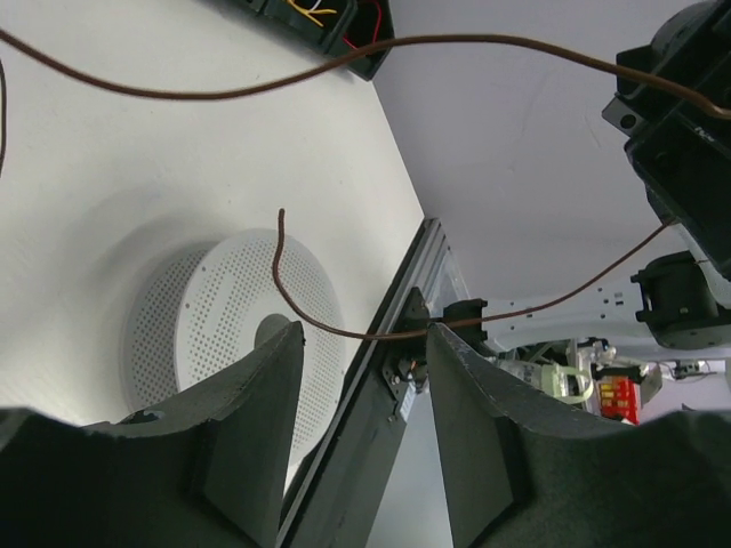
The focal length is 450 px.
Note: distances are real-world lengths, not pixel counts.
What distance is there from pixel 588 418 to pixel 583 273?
0.897 m

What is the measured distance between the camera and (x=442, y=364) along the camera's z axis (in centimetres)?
11.5

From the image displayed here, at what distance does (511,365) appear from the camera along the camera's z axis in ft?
3.301

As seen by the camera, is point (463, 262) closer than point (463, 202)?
No

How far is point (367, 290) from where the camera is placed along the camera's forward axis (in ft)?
2.095

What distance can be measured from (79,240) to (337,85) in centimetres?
44.0

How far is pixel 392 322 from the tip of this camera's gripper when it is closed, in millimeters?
536

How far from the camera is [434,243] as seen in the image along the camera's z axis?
0.879 meters

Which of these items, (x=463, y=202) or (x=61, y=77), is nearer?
(x=61, y=77)

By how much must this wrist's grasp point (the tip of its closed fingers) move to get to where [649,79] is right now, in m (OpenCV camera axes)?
(0.116, -0.099, 0.031)

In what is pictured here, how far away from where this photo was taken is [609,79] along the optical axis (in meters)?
0.665

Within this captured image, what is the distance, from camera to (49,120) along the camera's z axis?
29.9 centimetres

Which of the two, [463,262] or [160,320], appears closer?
[160,320]

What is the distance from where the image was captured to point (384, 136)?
74.7 centimetres

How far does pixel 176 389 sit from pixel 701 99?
0.312m

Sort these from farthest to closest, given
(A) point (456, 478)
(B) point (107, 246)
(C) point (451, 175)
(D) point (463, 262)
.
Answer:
(D) point (463, 262) → (C) point (451, 175) → (B) point (107, 246) → (A) point (456, 478)

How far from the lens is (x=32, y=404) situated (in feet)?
0.891

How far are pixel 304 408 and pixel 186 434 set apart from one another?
0.349 meters

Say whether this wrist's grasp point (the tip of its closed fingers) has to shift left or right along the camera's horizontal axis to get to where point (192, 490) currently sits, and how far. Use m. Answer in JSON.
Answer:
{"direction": "left", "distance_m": 0.021}

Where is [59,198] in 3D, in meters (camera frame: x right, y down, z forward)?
(-0.208, -0.056, 0.299)

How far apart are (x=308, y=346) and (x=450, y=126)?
548 millimetres

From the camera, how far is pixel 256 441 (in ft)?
0.290

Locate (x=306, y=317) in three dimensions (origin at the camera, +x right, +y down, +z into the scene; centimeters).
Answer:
(-5.6, 3.3, 40.7)

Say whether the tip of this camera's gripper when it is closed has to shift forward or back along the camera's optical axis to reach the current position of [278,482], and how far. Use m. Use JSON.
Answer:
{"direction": "back", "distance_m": 0.039}

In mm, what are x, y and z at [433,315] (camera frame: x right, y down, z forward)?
(121, 64, 831)

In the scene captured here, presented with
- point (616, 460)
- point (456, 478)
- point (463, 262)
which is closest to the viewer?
point (616, 460)

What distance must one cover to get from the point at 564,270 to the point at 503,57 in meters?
0.420
